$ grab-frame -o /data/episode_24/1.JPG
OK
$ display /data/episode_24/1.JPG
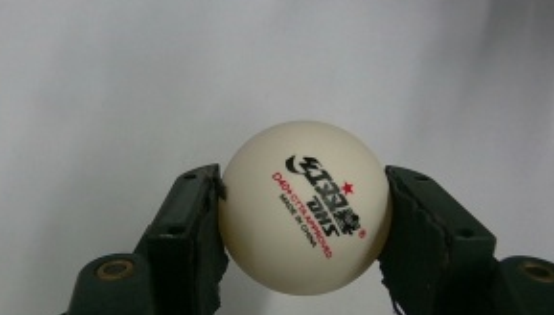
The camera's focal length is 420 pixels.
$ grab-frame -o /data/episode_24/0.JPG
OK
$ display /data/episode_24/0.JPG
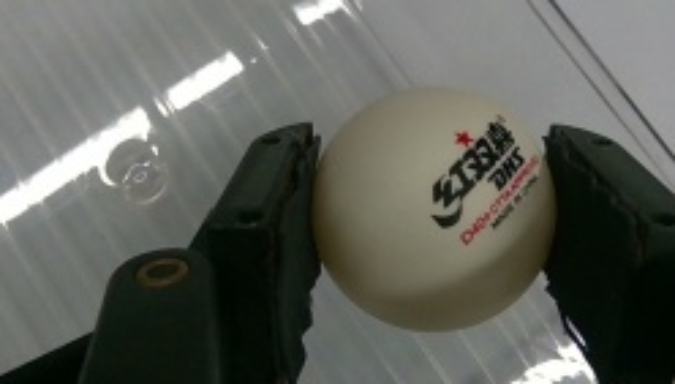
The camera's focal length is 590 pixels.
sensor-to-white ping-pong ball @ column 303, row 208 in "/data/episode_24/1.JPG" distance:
7.1cm.
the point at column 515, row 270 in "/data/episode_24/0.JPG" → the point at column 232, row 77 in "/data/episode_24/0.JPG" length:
11.0cm.
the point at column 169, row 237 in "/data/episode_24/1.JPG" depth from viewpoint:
6.7cm.
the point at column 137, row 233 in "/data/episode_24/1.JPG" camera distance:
16.7cm.
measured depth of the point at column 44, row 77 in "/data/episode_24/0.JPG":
16.7cm.
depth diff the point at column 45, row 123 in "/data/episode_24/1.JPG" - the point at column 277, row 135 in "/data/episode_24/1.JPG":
9.5cm.
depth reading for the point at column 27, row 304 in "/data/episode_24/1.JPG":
15.6cm.
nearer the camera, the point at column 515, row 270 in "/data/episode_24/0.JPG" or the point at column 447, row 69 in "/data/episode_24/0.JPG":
The point at column 515, row 270 in "/data/episode_24/0.JPG".
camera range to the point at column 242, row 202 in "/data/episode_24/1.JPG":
7.6cm.
